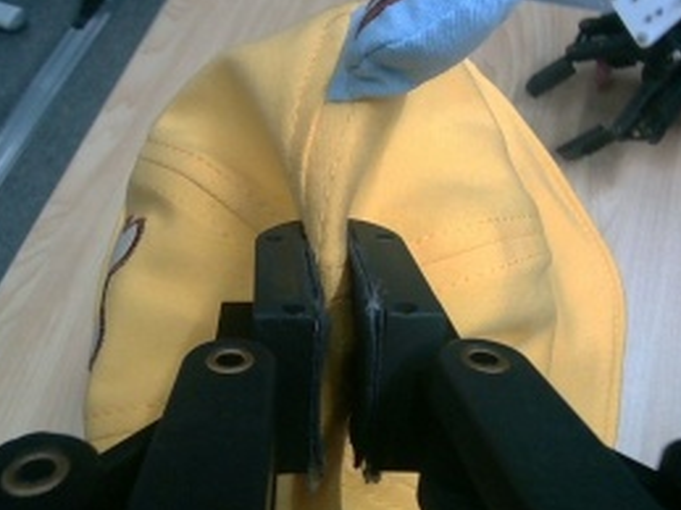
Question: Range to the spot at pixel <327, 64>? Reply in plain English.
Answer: By my estimate, the spot at pixel <327, 64> is 121 millimetres from the camera.

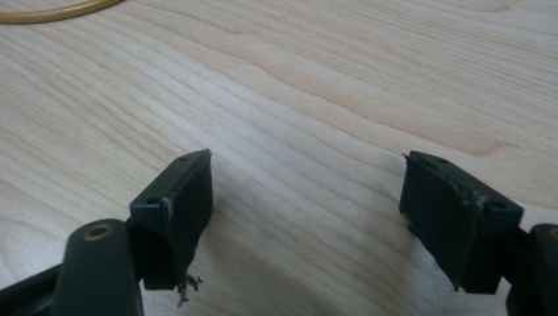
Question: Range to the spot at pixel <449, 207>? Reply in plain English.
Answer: By my estimate, the spot at pixel <449, 207> is 70 millimetres from the camera.

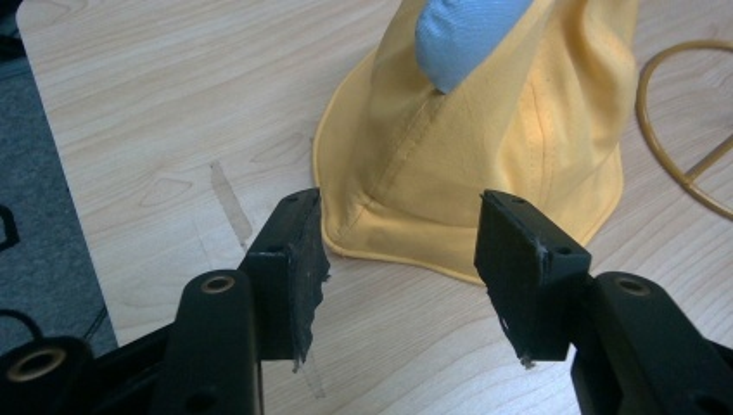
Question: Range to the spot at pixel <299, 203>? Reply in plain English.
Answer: By my estimate, the spot at pixel <299, 203> is 97 millimetres from the camera.

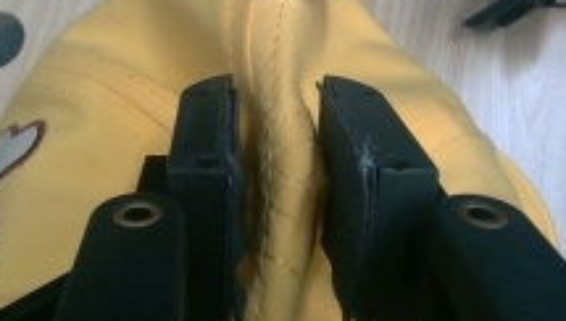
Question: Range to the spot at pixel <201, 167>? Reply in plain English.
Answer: By my estimate, the spot at pixel <201, 167> is 80 millimetres from the camera.

